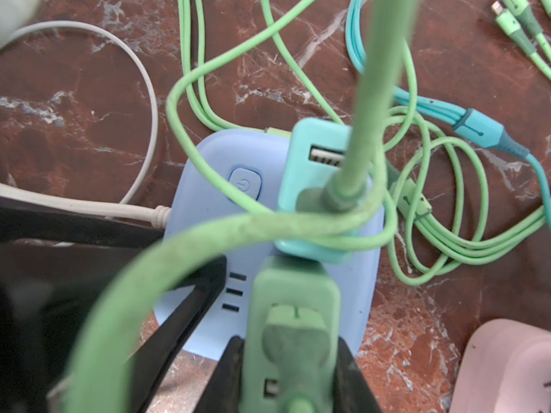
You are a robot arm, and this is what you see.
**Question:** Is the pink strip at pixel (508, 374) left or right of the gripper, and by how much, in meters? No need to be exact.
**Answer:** For the pink strip at pixel (508, 374): 0.10 m to the right.

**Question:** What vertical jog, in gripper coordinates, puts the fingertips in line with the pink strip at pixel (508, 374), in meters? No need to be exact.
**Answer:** For the arm to point straight at the pink strip at pixel (508, 374), its up/down shift in the gripper's own frame is 0.04 m down.

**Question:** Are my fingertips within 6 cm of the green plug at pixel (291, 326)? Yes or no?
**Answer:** Yes

